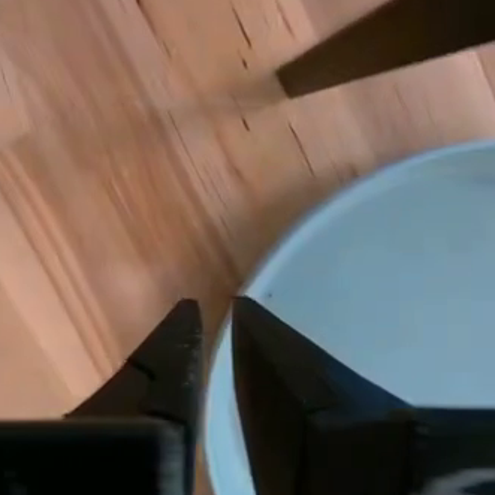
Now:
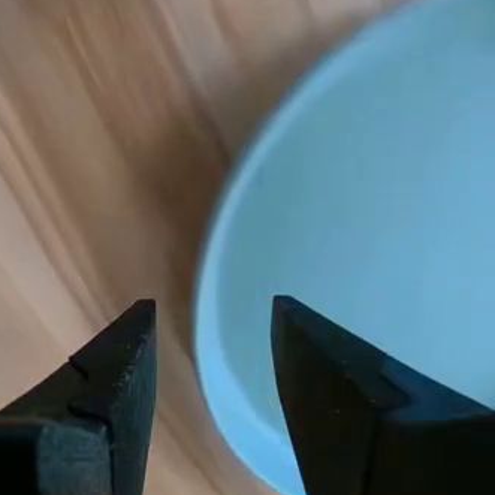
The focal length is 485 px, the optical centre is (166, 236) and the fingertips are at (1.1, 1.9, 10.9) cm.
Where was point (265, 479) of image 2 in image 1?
out of view
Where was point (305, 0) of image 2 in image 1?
[305, 158]
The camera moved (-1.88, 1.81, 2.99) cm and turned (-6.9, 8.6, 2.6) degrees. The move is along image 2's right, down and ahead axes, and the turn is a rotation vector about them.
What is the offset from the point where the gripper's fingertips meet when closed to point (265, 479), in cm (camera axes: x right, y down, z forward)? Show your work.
Match in image 1: out of view, so can't triangulate
Depth ~ 17.5 cm
Right of the camera = (x - centre x) * depth / focal length = (265 - 166) * 17.5 / 485 = 3.6 cm
Down from the camera = (y - centre y) * depth / focal length = (479 - 236) * 17.5 / 485 = 8.8 cm
From the fingertips = (right, down, depth) - fingertips = (3.6, 8.8, 17.5) - (1.1, 1.9, 10.9) = (2.5, 6.9, 6.6) cm
If I closed now, would that point be between the fingertips? no
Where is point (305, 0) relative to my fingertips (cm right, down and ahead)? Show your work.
Match in image 1: (305, 158)
Lens distortion: small
With the camera's turn undone = (305, 158) rotated by (6.9, -8.6, -2.6) degrees = (227, 95)
Disparity in y = 95 - 0 = 95 px
Pixels from centre = 95 - 236 = -141 px
Depth = (focal length * move down - pixels from centre * move ahead) / disparity = (485 * 1.81 - (-141) * 2.99) / 95 = (877.85 - (-421.59)) / 95 = 1299.44 / 95 = 13.7 cm
Right of the camera = (x - centre x) * depth / focal length = (305 - 166) * 13.7 / 485 = 3.9 cm
Down from the camera = (y - centre y) * depth / focal length = (0 - 236) * 13.7 / 485 = -6.7 cm
From the fingertips = (right, down, depth) - fingertips = (3.9, -6.7, 13.7) - (1.1, 1.9, 10.9) = (2.8, -8.6, 2.8) cm
If I closed now, would that point be between the fingertips? no
